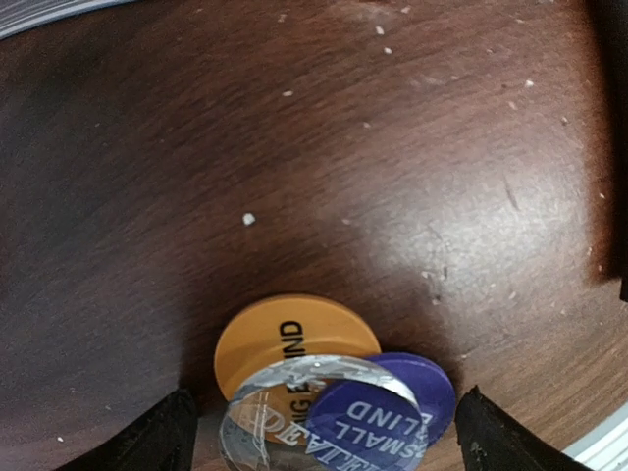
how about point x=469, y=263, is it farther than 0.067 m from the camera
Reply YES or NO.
YES.
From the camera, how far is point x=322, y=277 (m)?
Estimated at 0.085 m.
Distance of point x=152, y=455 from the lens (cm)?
Roughly 6.5 cm from the viewpoint.
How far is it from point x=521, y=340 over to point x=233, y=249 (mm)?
96 mm
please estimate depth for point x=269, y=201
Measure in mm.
Maybe 80 mm.
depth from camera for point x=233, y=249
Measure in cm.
8.2 cm from the camera.
